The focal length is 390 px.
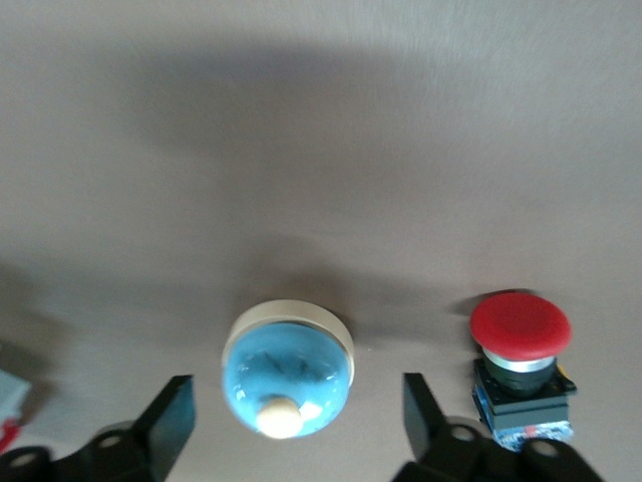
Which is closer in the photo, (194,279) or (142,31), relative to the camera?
(142,31)

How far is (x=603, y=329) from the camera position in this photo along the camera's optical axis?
0.595 feet

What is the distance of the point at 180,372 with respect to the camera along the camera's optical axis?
20.4 centimetres

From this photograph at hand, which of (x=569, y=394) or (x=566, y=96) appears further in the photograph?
(x=569, y=394)

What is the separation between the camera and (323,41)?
0.136m

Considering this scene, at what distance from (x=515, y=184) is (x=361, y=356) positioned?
0.352 ft

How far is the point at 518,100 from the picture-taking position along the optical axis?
141mm

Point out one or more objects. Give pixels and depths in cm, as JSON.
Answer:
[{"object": "red push button", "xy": [522, 362], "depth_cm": 15.4}]

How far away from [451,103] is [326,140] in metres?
0.048

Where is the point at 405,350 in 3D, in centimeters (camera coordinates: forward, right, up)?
(19.2, 4.1, -5.4)

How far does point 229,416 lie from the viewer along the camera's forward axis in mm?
217

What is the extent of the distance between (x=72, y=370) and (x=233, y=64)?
0.181 metres

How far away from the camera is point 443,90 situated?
141mm

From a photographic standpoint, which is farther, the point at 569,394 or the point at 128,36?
the point at 569,394

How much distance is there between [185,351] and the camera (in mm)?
199

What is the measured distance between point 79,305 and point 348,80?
6.47 inches

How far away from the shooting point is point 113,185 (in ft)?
0.531

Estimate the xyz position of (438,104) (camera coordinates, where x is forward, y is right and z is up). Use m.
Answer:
(0.143, 0.043, 0.051)
